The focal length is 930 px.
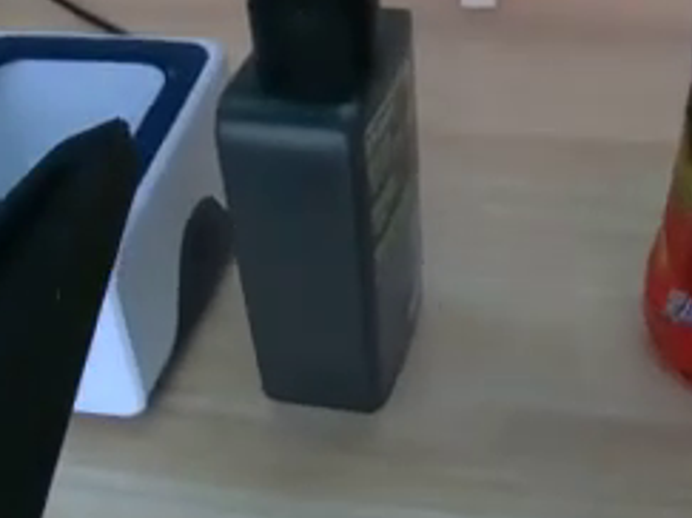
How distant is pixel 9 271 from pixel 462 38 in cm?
38.3

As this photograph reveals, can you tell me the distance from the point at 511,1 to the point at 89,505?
1.076ft

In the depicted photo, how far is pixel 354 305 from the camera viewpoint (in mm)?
246

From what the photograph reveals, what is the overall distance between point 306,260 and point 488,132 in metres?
0.175

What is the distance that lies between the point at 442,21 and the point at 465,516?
28.6 cm

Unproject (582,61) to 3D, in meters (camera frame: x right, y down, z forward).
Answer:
(0.111, -0.092, 0.426)

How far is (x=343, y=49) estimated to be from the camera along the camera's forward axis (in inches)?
8.22

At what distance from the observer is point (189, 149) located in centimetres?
28.8

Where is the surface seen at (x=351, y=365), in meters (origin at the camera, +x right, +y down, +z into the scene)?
(0.002, 0.029, 0.262)

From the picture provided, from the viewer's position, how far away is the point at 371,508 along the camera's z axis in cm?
25.9

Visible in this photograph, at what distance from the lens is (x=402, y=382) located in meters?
0.291

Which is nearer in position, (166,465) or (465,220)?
(166,465)

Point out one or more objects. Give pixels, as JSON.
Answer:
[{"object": "scanner", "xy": [15, 214]}]

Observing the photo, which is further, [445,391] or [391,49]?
[445,391]

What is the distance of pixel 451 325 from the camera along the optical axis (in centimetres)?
30.8

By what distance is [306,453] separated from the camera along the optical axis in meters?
0.275

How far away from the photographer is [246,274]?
24.7cm

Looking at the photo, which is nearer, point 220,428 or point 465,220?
point 220,428
